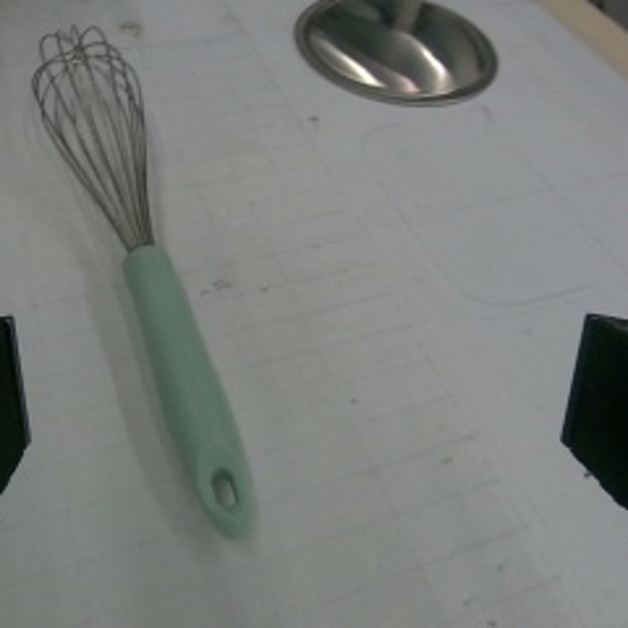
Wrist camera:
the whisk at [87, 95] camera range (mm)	358
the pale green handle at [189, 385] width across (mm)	24
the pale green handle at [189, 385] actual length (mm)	130
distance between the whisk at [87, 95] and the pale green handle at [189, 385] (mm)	227
